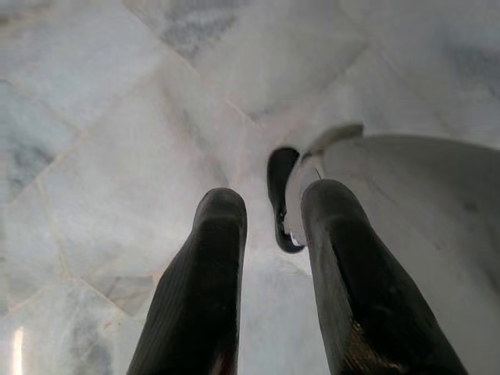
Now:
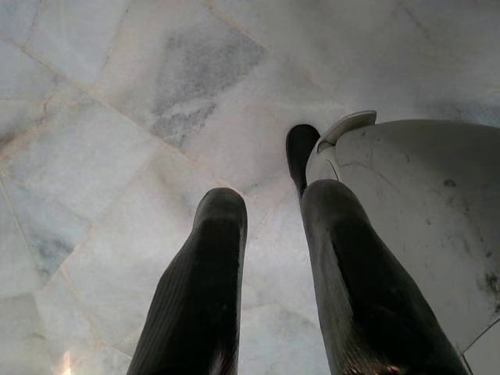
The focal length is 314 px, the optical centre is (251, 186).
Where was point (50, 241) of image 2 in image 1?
[28, 147]
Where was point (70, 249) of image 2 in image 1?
[50, 159]
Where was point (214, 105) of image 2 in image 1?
[233, 18]
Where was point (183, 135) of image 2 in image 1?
[197, 47]
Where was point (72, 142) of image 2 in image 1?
[72, 38]
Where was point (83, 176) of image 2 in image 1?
[79, 78]
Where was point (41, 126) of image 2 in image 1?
[38, 15]
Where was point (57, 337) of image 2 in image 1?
[19, 260]
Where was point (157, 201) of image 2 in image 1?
[156, 116]
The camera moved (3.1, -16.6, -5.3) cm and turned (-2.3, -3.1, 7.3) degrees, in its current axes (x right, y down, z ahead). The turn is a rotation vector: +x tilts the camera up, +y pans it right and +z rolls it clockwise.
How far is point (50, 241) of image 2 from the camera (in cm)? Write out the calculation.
Same point in image 1: (28, 147)
Lens distortion: small
Corrected for the turn = (28, 147) rotated by (2.3, 3.1, -7.3) degrees = (48, 163)
Disparity in y = 163 - 241 = -78 px
Pixels from centre = 163 - 186 = -23 px
Depth = (focal length * move down - pixels from centre * move ahead) / disparity = (314 * (-16.6) - (-23) * (-5.3)) / (-78) = (-5212.4 - 121.9) / (-78) = -5334.3 / (-78) = 68.4 cm
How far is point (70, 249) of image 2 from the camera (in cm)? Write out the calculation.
Same point in image 1: (50, 159)
Lens distortion: small
Corrected for the turn = (50, 159) rotated by (2.3, 3.1, -7.3) degrees = (70, 171)
Disparity in y = 171 - 249 = -78 px
Pixels from centre = 171 - 186 = -15 px
Depth = (focal length * move down - pixels from centre * move ahead) / disparity = (314 * (-16.6) - (-15) * (-5.3)) / (-78) = (-5212.4 - 79.5) / (-78) = -5291.9 / (-78) = 67.8 cm
